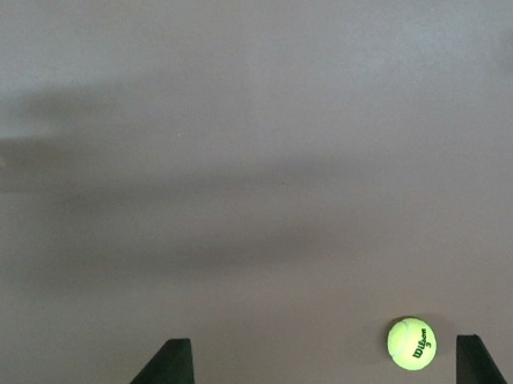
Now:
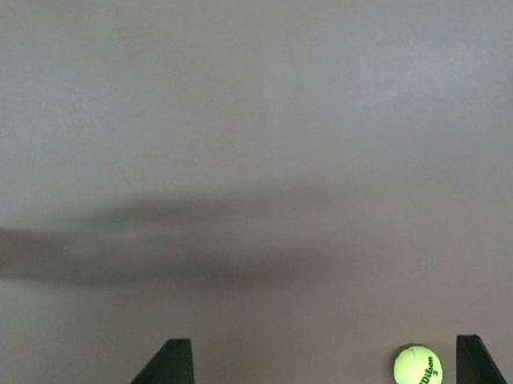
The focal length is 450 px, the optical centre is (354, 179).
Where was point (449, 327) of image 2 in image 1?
[443, 299]
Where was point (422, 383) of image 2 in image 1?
[415, 355]
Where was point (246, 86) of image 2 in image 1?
[227, 56]
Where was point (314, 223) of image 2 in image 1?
[303, 197]
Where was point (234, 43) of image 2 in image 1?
[213, 11]
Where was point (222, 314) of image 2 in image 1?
[213, 291]
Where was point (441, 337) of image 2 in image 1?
[435, 308]
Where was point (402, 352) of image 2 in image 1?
[395, 324]
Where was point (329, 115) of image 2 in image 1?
[315, 85]
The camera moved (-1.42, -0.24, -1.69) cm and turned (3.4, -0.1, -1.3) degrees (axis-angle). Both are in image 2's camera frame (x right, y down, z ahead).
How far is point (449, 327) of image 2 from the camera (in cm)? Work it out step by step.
Match in image 1: (443, 299)
Lens distortion: small
With the camera's turn undone = (443, 299) rotated by (-3.4, 0.1, 1.3) degrees = (442, 330)
Disparity in x = 442 - 449 = -7 px, too small to triangulate
Depth: about 65.6 cm
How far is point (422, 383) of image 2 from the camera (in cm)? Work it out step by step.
Match in image 1: (415, 355)
Lens distortion: small
With the camera's turn undone = (415, 355) rotated by (-3.4, 0.1, 1.3) degrees = (413, 388)
Disparity in x = 413 - 422 = -9 px, too small to triangulate
Depth: about 60.0 cm
